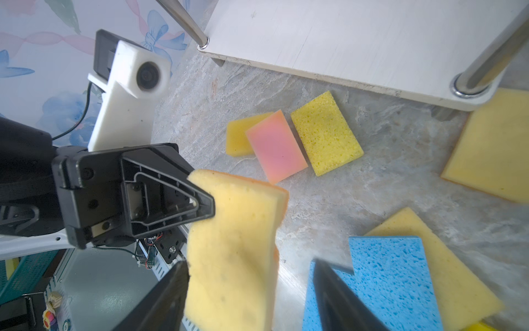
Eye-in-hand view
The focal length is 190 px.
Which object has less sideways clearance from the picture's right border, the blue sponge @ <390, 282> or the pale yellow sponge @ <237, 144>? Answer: the blue sponge
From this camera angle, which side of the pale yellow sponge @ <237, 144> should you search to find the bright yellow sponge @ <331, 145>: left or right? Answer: right
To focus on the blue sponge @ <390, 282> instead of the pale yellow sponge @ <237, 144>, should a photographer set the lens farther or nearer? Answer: nearer
